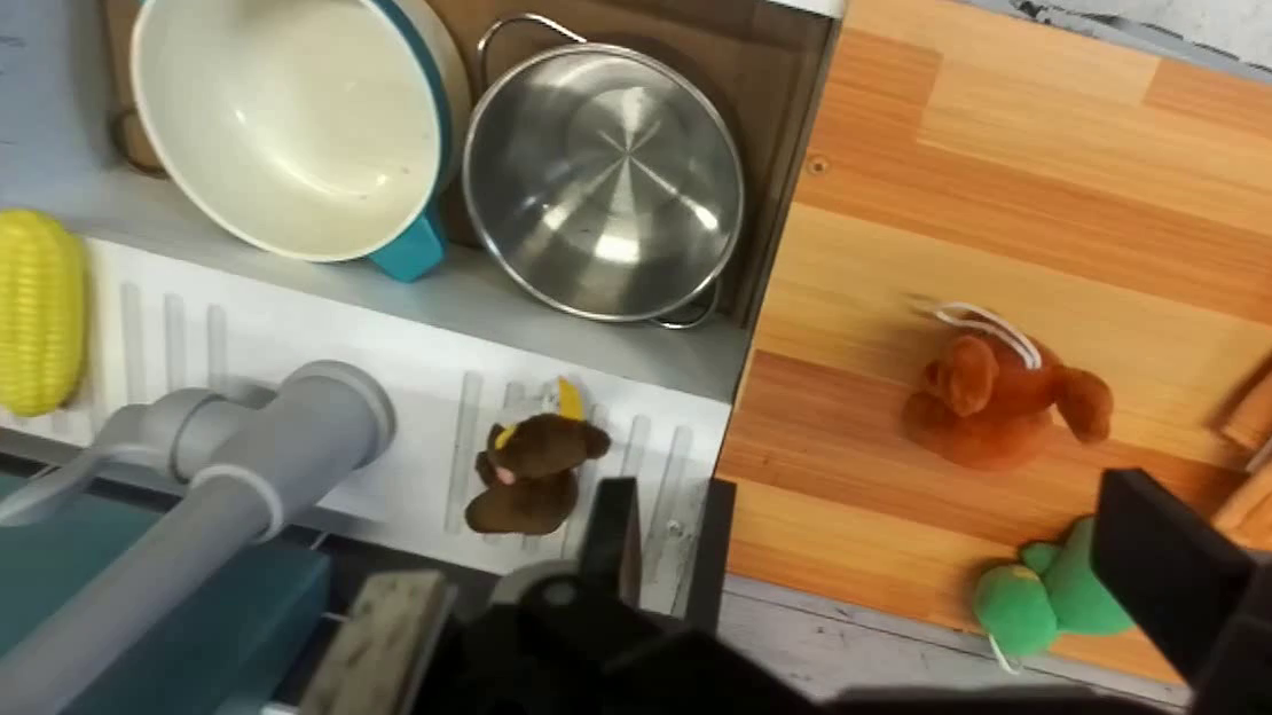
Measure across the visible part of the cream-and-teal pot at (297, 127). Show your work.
Real span ~ 12.4 cm
Opposite edges: (148, 140), (449, 140)
Apparent span = 449 - 148 = 301 px
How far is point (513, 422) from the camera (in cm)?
35.7
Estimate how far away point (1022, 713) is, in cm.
8.7
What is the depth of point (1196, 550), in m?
0.121
